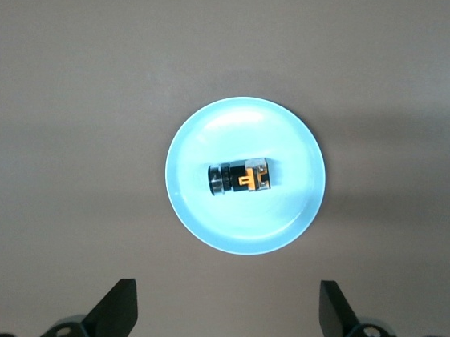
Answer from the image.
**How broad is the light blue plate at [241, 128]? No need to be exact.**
The light blue plate at [241, 128]: about 18 cm.

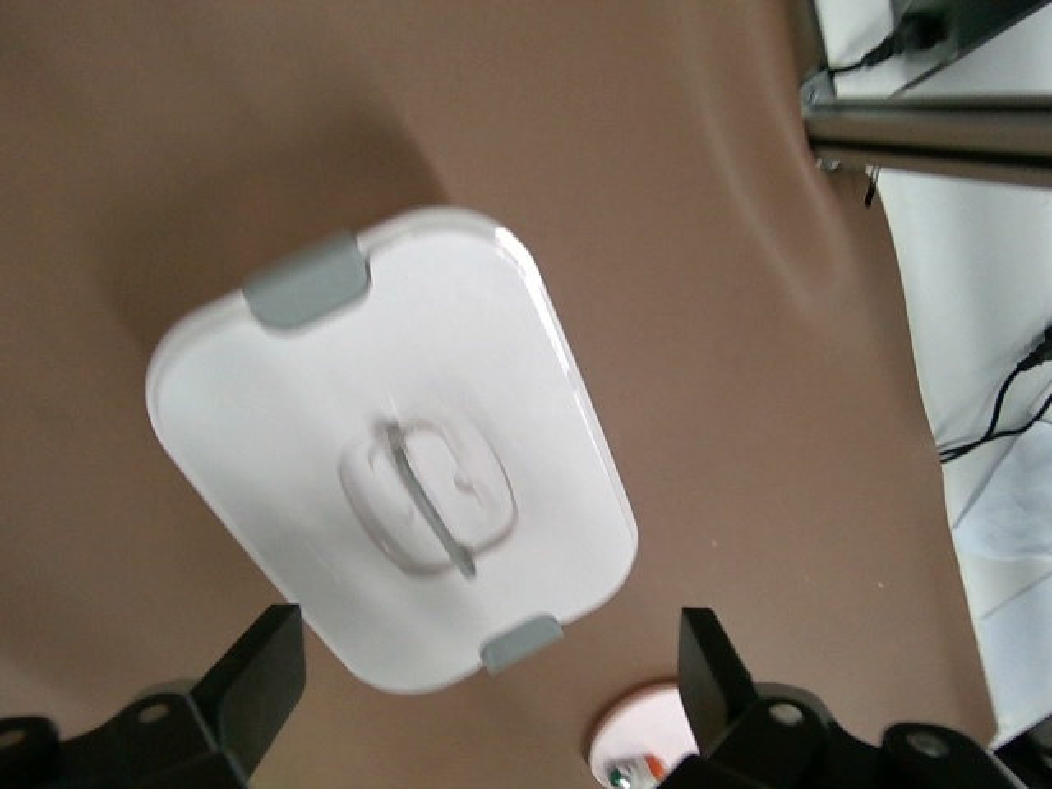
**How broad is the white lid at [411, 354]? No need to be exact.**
The white lid at [411, 354]: about 24 cm.

